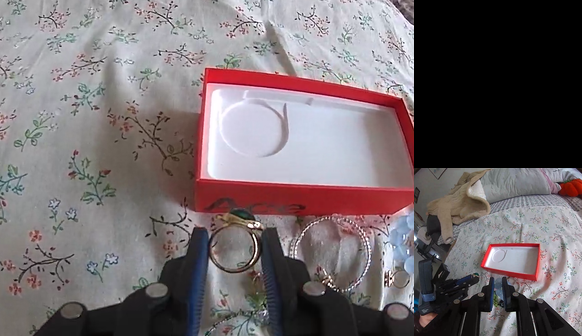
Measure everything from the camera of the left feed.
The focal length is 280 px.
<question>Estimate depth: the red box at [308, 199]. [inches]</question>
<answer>Approximately 6.9 inches.</answer>
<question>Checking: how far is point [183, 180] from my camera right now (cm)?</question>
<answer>I'd say 21.7 centimeters.</answer>
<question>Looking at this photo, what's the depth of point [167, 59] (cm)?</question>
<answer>Close to 28.7 centimeters.</answer>
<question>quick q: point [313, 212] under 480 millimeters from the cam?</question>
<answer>Yes.</answer>
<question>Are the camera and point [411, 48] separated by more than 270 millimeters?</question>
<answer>Yes.</answer>
